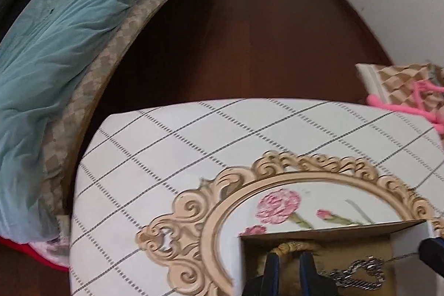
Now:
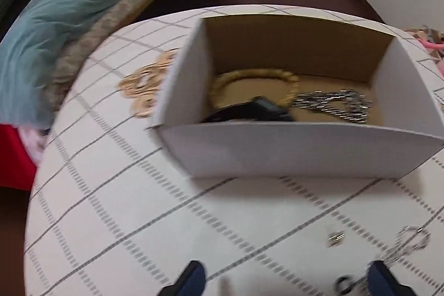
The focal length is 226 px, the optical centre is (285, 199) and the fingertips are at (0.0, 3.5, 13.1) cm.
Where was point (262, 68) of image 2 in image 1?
[292, 244]
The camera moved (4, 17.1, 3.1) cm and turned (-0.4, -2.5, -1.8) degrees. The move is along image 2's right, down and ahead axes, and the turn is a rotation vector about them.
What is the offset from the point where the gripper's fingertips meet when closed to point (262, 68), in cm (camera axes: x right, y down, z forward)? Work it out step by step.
Same point in image 1: (292, 244)
Lens distortion: too large to triangulate
Depth by eye ≈ 19.1 cm
Right of the camera ≈ -2.2 cm
Down from the camera ≈ -12.6 cm
From the fingertips = (right, down, depth) - fingertips = (-2.2, -12.6, 19.1) - (0.0, 3.5, 13.1) = (-2.2, -16.1, 6.0) cm
Is that point where the fingertips would close? no
